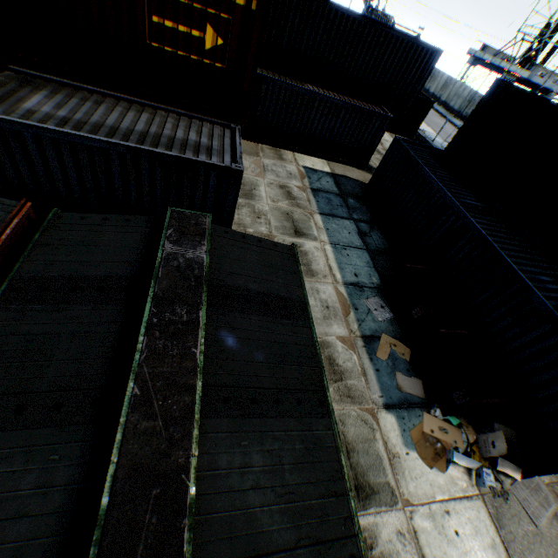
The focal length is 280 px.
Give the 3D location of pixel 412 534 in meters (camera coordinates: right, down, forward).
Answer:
(2.59, 4.93, 5.39)

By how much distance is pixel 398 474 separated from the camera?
19.8 feet

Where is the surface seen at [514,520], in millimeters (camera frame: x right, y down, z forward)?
(5171, 5286, 6117)

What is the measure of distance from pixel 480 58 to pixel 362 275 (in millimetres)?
59406

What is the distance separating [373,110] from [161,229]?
588 inches

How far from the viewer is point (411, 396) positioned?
7.41 meters

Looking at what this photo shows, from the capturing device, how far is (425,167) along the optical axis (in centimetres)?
1066

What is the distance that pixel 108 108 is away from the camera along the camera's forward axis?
6.84 meters

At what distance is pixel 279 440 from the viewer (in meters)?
2.45

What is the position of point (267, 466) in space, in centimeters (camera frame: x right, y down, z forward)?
(-10, 153, 227)

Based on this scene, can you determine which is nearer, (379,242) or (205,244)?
(205,244)

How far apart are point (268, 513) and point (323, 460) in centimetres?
65

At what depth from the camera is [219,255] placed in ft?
11.7

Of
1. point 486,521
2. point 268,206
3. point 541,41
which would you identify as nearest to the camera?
point 486,521

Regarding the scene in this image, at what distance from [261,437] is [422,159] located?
12.8 metres

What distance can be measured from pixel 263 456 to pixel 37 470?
5.13 ft

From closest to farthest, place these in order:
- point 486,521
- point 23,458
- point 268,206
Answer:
point 23,458
point 486,521
point 268,206

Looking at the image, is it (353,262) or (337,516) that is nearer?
(337,516)

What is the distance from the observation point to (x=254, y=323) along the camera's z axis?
3123mm

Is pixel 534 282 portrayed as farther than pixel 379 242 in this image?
No

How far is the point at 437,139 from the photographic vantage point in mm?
27562

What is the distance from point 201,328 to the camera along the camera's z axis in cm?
263

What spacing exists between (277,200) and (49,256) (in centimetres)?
962
